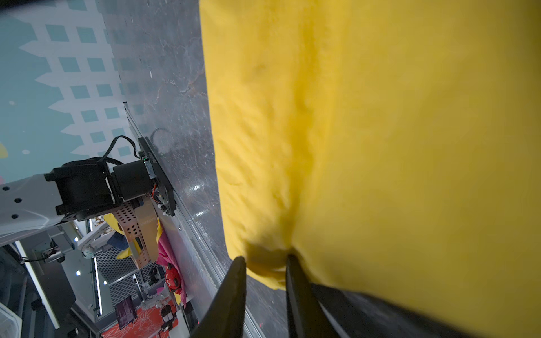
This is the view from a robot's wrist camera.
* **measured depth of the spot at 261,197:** 8.6 centimeters
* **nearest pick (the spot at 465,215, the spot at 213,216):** the spot at 465,215
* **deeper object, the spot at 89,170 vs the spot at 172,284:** the spot at 172,284
